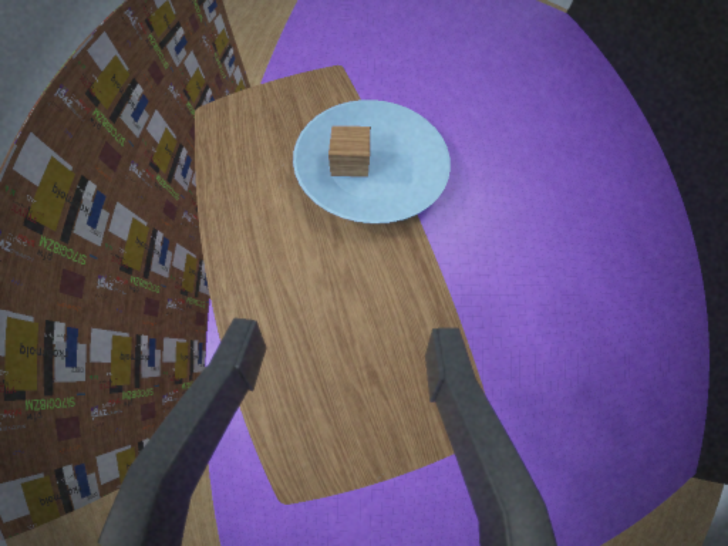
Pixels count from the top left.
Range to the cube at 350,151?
26.7cm.
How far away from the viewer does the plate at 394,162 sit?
31.4cm.
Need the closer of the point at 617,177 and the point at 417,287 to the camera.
The point at 417,287.
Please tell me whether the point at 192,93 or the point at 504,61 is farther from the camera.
The point at 192,93.
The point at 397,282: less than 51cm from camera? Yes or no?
Yes.
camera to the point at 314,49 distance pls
37.8cm.
